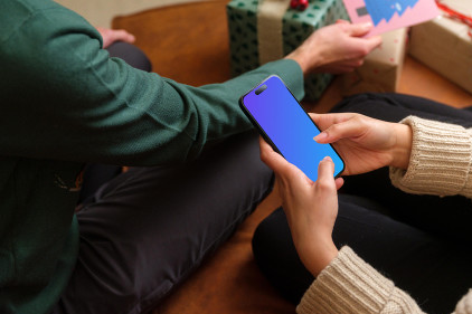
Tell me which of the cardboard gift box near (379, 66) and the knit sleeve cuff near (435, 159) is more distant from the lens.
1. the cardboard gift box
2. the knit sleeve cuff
1.

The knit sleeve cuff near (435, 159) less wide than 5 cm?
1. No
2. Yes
1.

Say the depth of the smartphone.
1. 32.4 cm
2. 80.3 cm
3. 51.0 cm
2.

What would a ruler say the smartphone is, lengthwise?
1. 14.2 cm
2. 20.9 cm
1.

